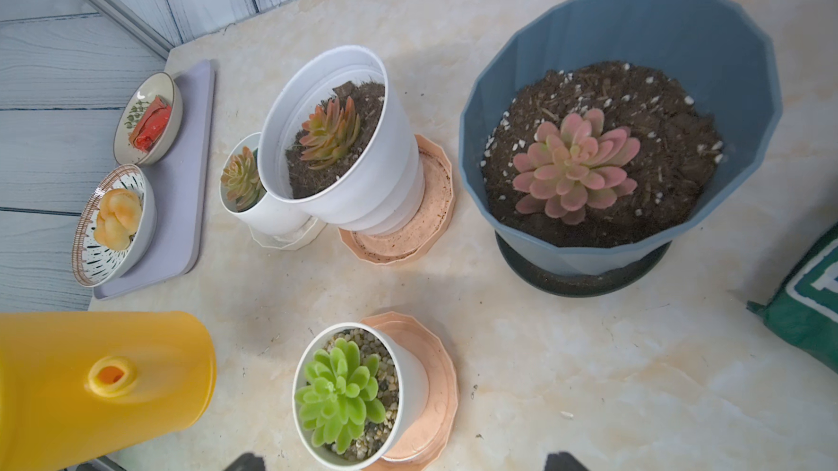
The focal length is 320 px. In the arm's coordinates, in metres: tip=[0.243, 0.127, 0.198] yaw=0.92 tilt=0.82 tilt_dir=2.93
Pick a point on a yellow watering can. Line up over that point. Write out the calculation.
Yellow watering can: at (73, 386)
Going straight down, the gripper lands at: (503, 401)
Offset right in the image ≈ -0.220 m
Offset up in the image ≈ 0.013 m
Image right, in the arm's axes = (cos(yaw), sin(yaw)) = (cos(0.92), sin(0.92)) = (0.606, 0.796)
Image up, in the arm's axes = (-sin(yaw), cos(yaw)) = (-0.796, 0.606)
Move = offset right * image right + offset up * image up = -0.220 * (0.606, 0.796) + 0.013 * (-0.796, 0.606) = (-0.144, -0.167) m
Goal = tip + move = (0.243, 0.127) + (-0.144, -0.167) = (0.099, -0.040) m
Distance to move = sqrt((-0.144)^2 + (-0.167)^2) = 0.221 m
Lined up before the move (within 0.02 m)? 0.221 >= 0.02, so no
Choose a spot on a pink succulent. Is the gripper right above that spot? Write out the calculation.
Pink succulent: at (571, 175)
Going straight down, the gripper lands at: (503, 401)
Offset right in the image ≈ 0.060 m
Offset up in the image ≈ 0.118 m
Image right, in the arm's axes = (cos(yaw), sin(yaw)) = (cos(0.92), sin(0.92)) = (0.606, 0.796)
Image up, in the arm's axes = (-sin(yaw), cos(yaw)) = (-0.796, 0.606)
Move = offset right * image right + offset up * image up = 0.060 * (0.606, 0.796) + 0.118 * (-0.796, 0.606) = (-0.058, 0.119) m
Goal = tip + move = (0.243, 0.127) + (-0.058, 0.119) = (0.185, 0.246) m
Distance to move = sqrt((-0.058)^2 + 0.119^2) = 0.132 m
Lined up (within 0.02 m)? 0.132 >= 0.02, so no
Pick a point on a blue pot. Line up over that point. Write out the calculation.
Blue pot: at (672, 28)
Going straight down, the gripper lands at: (503, 401)
Offset right in the image ≈ 0.113 m
Offset up in the image ≈ 0.182 m
Image right, in the arm's axes = (cos(yaw), sin(yaw)) = (cos(0.92), sin(0.92)) = (0.606, 0.796)
Image up, in the arm's axes = (-sin(yaw), cos(yaw)) = (-0.796, 0.606)
Move = offset right * image right + offset up * image up = 0.113 * (0.606, 0.796) + 0.182 * (-0.796, 0.606) = (-0.076, 0.200) m
Goal = tip + move = (0.243, 0.127) + (-0.076, 0.200) = (0.167, 0.327) m
Distance to move = sqrt((-0.076)^2 + 0.200^2) = 0.214 m
Lined up before the move (within 0.02 m)? 0.214 >= 0.02, so no
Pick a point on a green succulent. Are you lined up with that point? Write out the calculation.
Green succulent: at (338, 400)
Going straight down, the gripper lands at: (503, 401)
Offset right in the image ≈ -0.083 m
Offset up in the image ≈ 0.006 m
Image right, in the arm's axes = (cos(yaw), sin(yaw)) = (cos(0.92), sin(0.92)) = (0.606, 0.796)
Image up, in the arm's axes = (-sin(yaw), cos(yaw)) = (-0.796, 0.606)
Move = offset right * image right + offset up * image up = -0.083 * (0.606, 0.796) + 0.006 * (-0.796, 0.606) = (-0.055, -0.062) m
Goal = tip + move = (0.243, 0.127) + (-0.055, -0.062) = (0.188, 0.065) m
Distance to move = sqrt((-0.055)^2 + (-0.062)^2) = 0.083 m
Lined up (within 0.02 m)? 0.083 >= 0.02, so no
